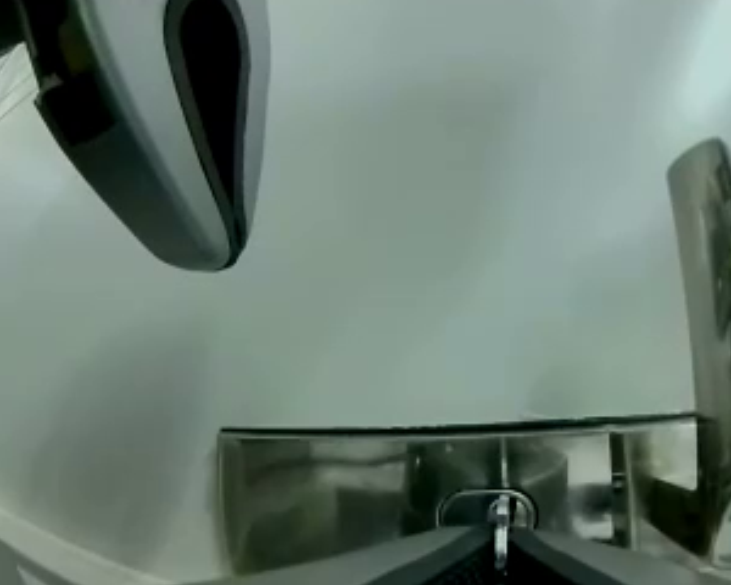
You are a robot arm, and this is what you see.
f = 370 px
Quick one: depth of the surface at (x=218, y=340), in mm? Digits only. 202
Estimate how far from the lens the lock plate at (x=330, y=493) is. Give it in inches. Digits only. 5.7
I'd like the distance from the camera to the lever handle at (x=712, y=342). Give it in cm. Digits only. 7.0
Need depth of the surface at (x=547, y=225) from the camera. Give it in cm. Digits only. 16.0
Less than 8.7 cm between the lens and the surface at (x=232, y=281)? No
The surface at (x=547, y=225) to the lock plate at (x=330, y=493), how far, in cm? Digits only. 15.5
